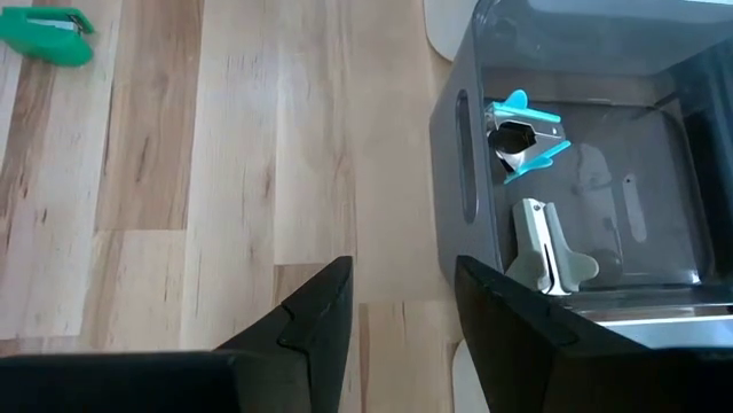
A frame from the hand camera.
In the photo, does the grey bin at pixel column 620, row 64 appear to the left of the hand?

No.

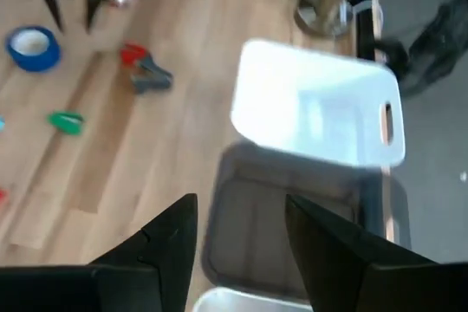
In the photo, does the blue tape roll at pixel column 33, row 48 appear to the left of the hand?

Yes.

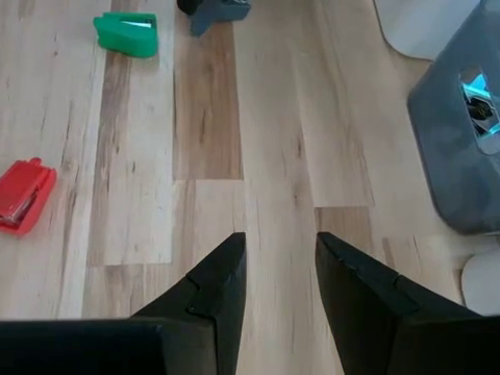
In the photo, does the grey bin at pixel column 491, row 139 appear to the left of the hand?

No.

